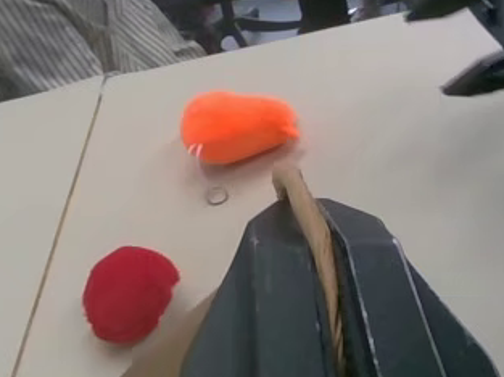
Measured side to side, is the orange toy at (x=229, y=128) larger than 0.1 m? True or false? False.
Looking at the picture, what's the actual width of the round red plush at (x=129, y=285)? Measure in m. 0.050 m.
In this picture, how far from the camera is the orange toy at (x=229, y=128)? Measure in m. 0.518 m.
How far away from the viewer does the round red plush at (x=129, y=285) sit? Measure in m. 0.391 m.
